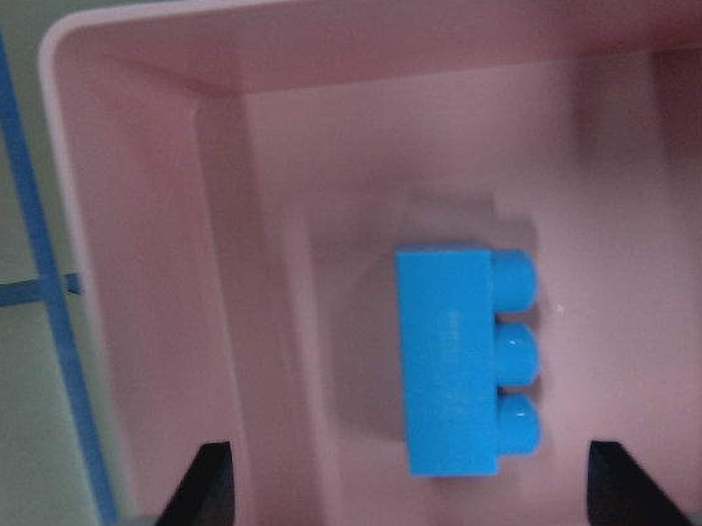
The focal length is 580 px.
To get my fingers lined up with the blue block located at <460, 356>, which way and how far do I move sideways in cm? 2.8 to the right
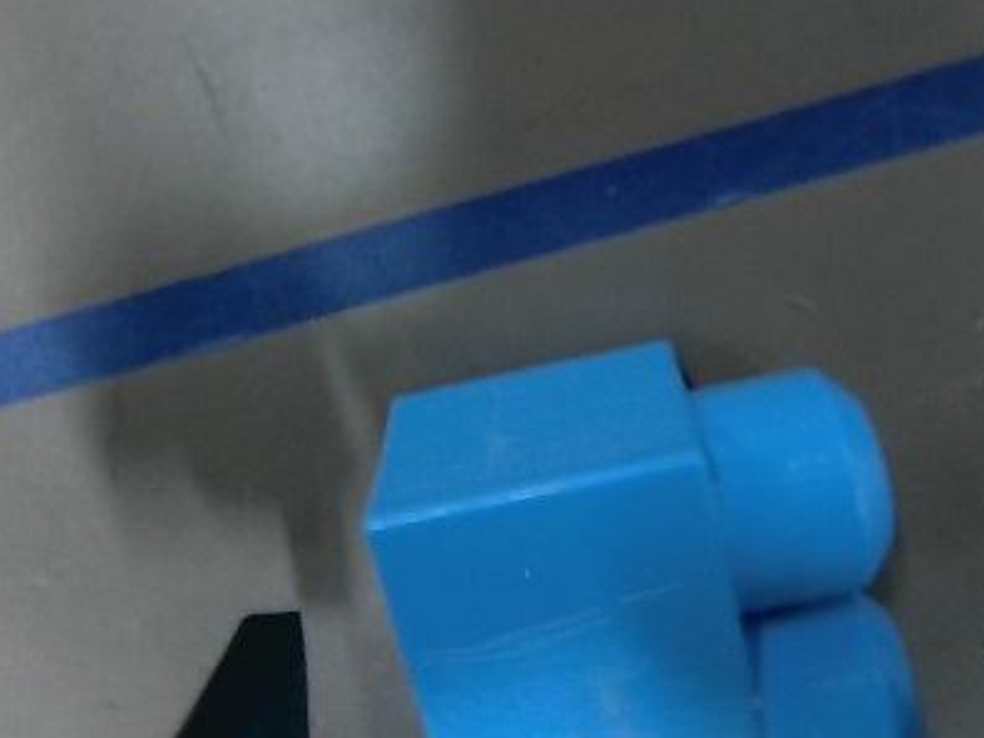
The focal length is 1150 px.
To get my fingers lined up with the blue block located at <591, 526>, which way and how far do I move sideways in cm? 1.0 to the left
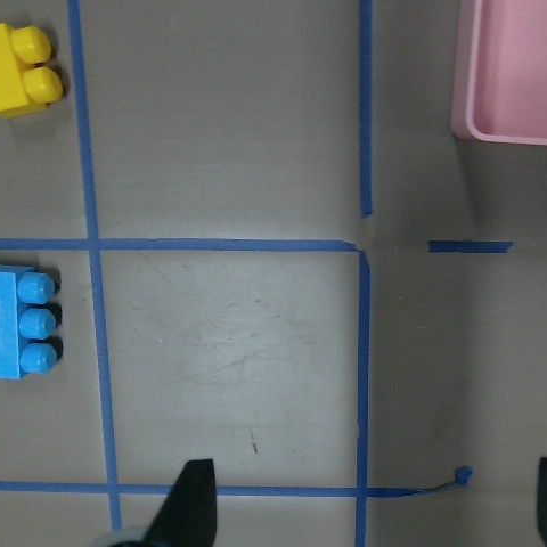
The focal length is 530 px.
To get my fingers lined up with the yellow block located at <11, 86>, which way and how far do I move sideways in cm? 27.3 to the left
